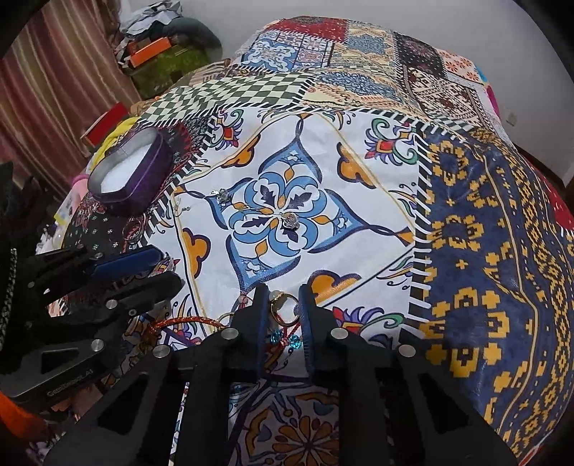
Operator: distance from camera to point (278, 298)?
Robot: Looks like 0.122 m.
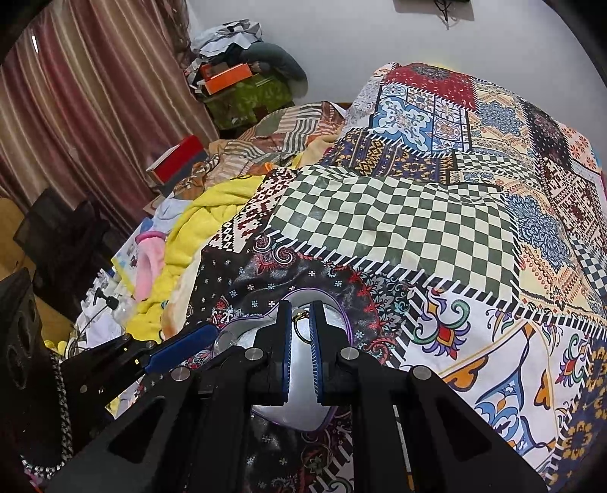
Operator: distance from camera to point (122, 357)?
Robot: Looks like 0.112 m.
